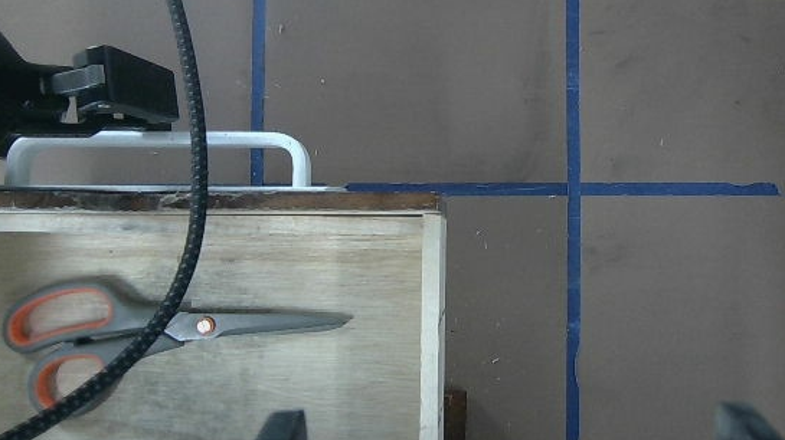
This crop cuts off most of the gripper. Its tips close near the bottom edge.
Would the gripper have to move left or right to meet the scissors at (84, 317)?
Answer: left
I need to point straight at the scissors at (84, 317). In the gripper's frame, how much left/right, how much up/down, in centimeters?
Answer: left: 23.2, down: 4.5
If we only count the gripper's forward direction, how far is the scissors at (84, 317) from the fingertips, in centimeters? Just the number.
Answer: 22.4
